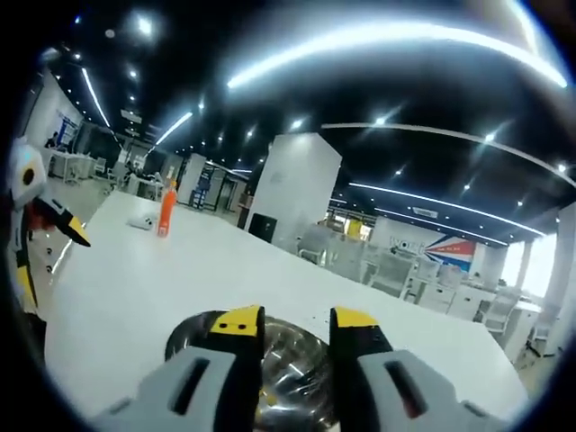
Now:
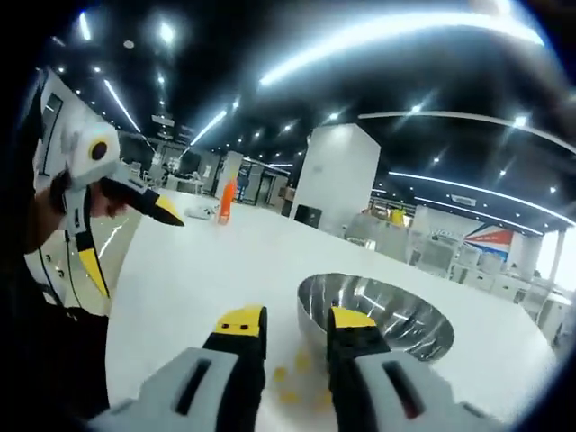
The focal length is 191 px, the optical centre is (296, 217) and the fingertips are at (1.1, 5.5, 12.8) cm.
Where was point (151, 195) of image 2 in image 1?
[66, 216]
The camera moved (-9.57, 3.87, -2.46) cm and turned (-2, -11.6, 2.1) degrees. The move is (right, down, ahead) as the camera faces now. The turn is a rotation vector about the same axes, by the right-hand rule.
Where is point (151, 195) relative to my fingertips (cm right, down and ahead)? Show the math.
In image 1: (66, 216)
Lens distortion: too large to triangulate
Depth by eye ≈ 19.1 cm
Right of the camera ≈ -18.6 cm
Down from the camera ≈ -2.7 cm
Offset = (right, down, depth) - fingertips = (-18.6, -2.7, 19.1) - (1.1, 5.5, 12.8) = (-19.7, -8.2, 6.3) cm
Between the fingers? no
